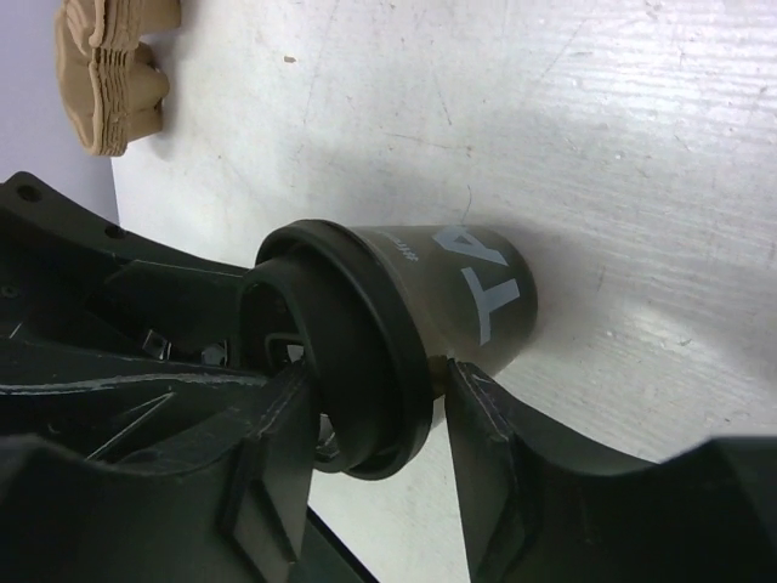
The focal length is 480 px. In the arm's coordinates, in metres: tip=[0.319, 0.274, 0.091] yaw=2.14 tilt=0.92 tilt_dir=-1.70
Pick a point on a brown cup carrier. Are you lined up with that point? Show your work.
Brown cup carrier: at (112, 88)
Spot straight below the gripper: (523, 286)
Error right in the picture ≈ -0.345 m
Error up in the picture ≈ 0.095 m
Picture right, in the arm's axes = (cos(yaw), sin(yaw)) = (cos(2.14), sin(2.14)) = (-0.539, 0.842)
Picture up, in the arm's axes = (-sin(yaw), cos(yaw)) = (-0.842, -0.539)
Move = error right × picture right + error up × picture up = -0.345 × (-0.539, 0.842) + 0.095 × (-0.842, -0.539) = (0.106, -0.342) m
Goal = tip + move = (0.319, 0.274) + (0.106, -0.342) = (0.425, -0.068) m
Distance to move = √(0.106² + (-0.342)²) = 0.358 m
Lined up (within 0.02 m)? 0.358 ≥ 0.02, so no
